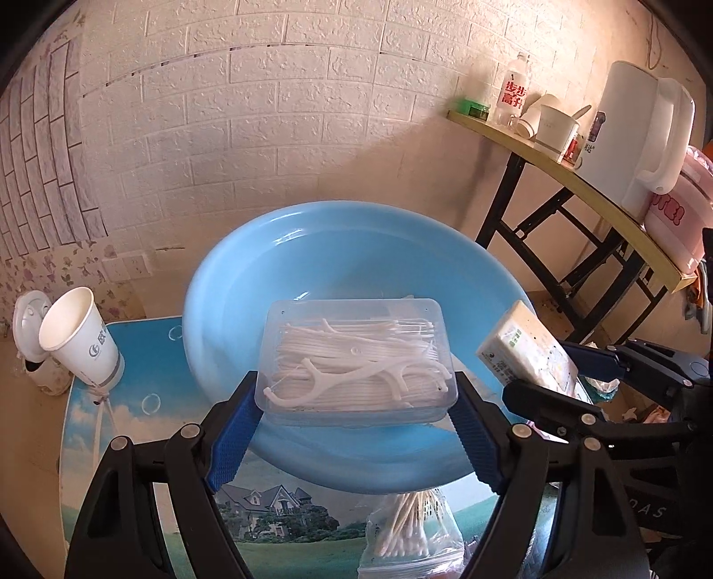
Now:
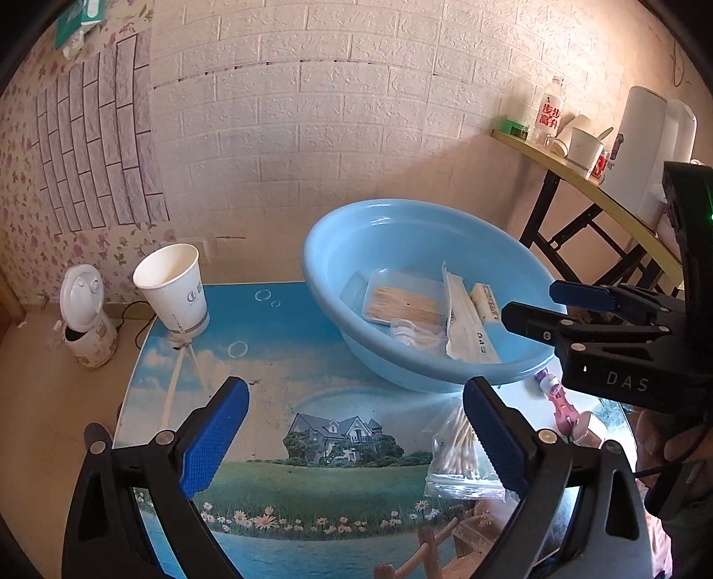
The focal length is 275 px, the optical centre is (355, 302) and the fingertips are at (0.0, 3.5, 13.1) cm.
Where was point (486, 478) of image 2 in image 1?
[438, 555]
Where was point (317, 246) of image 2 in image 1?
[204, 285]
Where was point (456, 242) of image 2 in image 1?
[399, 249]
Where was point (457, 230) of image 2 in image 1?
[399, 234]
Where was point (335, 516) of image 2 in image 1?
out of view
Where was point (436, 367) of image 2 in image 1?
[332, 474]
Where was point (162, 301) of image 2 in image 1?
[67, 359]
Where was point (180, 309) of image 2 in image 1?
[87, 365]
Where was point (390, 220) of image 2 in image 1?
[305, 232]
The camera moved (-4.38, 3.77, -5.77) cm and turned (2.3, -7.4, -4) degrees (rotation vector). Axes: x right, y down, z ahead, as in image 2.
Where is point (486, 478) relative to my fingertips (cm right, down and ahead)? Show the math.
In image 1: (438, 555)
Lens distortion: too large to triangulate
Depth by eye ≈ 15.4 cm
Right of the camera ≈ 9.6 cm
Down from the camera ≈ 13.0 cm
Offset = (right, down, depth) - fingertips = (9.6, 13.0, 15.4) - (0.0, 3.5, 13.1) = (9.6, 9.5, 2.3) cm
Between the fingers? no
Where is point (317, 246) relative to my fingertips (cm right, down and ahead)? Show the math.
In image 1: (204, 285)
Lens distortion: too large to triangulate
Depth by eye ≈ 22.9 cm
Right of the camera = (x - centre x) × depth / focal length = (317 - 355) × 22.9 / 275 = -3.2 cm
Down from the camera = (y - centre y) × depth / focal length = (246 - 302) × 22.9 / 275 = -4.7 cm
Offset = (right, down, depth) - fingertips = (-3.2, -4.7, 22.9) - (0.0, 3.5, 13.1) = (-3.2, -8.2, 9.8) cm
Between the fingers? no
